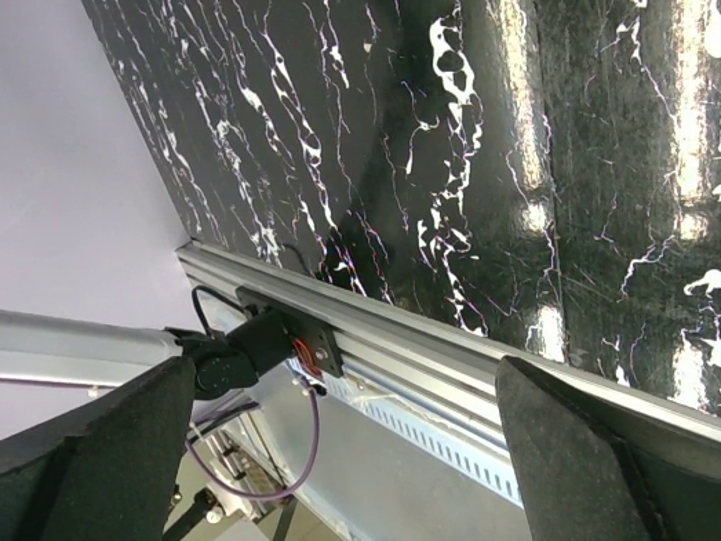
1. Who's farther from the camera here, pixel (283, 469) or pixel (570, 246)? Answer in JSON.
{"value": "pixel (283, 469)"}
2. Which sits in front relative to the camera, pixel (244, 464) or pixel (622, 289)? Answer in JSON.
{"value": "pixel (622, 289)"}
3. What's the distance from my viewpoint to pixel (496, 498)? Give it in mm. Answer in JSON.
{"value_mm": 464}
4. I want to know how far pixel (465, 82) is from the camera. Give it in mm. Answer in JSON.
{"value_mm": 284}
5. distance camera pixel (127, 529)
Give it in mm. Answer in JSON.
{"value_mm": 101}
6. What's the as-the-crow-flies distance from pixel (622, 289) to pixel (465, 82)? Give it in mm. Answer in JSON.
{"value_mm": 132}
